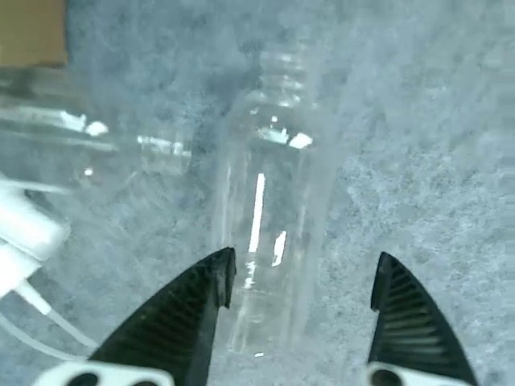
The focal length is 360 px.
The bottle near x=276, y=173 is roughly 5 cm across.
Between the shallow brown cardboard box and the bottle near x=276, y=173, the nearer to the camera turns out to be the shallow brown cardboard box.
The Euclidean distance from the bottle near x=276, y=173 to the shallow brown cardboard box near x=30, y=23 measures 9 cm.
